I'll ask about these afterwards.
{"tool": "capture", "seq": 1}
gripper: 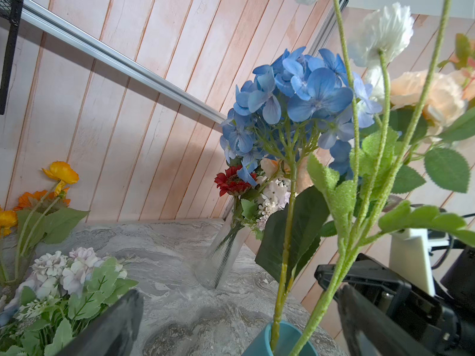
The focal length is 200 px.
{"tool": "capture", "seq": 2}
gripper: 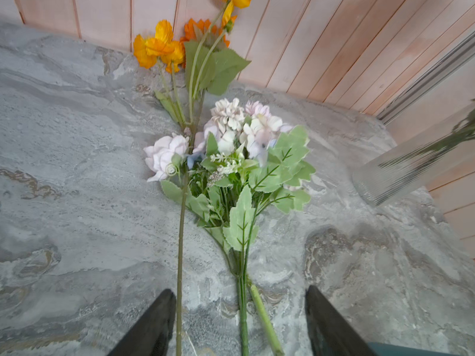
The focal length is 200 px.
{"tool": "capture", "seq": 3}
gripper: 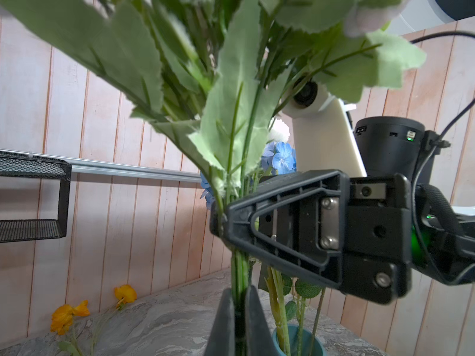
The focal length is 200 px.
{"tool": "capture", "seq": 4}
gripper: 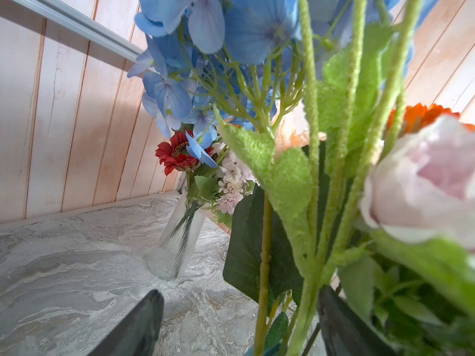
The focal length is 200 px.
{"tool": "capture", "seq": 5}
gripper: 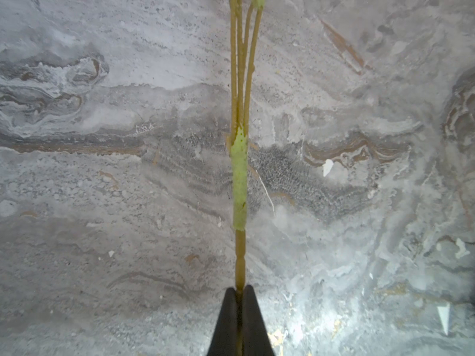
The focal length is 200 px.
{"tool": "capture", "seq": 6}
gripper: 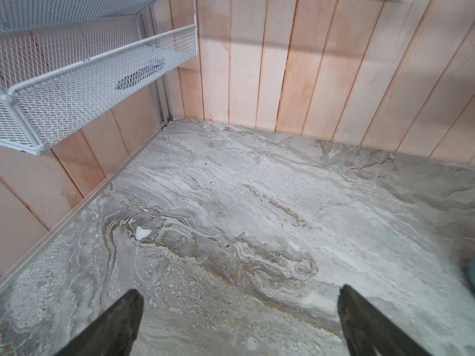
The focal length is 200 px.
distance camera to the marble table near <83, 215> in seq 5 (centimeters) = 13.0
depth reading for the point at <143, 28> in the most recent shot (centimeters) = 38.9
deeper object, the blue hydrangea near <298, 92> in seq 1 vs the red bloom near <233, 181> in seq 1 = red bloom
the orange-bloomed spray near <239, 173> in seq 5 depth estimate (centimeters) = 14.2
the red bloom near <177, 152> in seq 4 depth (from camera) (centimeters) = 33.7
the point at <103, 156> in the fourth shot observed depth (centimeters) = 51.7
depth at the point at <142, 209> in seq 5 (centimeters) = 13.4
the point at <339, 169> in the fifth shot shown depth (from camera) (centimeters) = 14.9
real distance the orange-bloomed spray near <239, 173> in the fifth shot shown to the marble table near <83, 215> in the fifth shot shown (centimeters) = 10.6
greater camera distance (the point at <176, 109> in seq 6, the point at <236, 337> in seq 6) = point at <176, 109> in seq 6
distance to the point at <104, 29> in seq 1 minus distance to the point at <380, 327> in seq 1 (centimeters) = 33.5
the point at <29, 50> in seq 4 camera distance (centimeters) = 33.1
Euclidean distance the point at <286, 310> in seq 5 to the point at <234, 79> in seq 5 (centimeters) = 15.8
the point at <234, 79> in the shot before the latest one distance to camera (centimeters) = 15.1
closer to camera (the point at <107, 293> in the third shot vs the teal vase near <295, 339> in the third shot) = teal vase near <295, 339> in the third shot
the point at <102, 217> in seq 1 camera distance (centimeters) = 55.9
